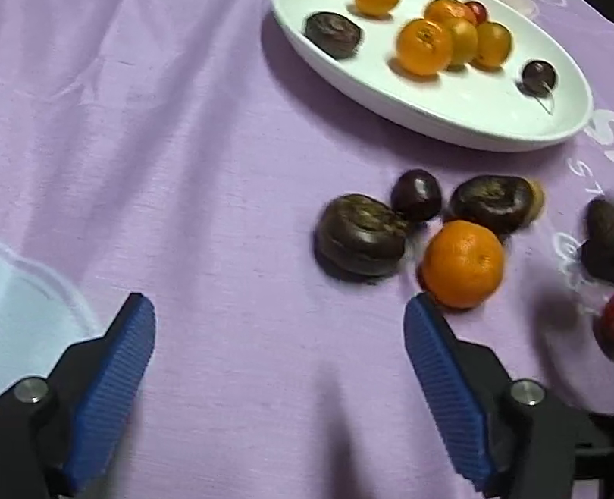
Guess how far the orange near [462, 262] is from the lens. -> The z-distance from the camera to the orange near [462, 262] is 188mm.
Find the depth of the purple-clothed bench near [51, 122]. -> In camera coordinates, the purple-clothed bench near [51, 122] has a depth of 219mm.
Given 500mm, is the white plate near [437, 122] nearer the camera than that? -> Yes
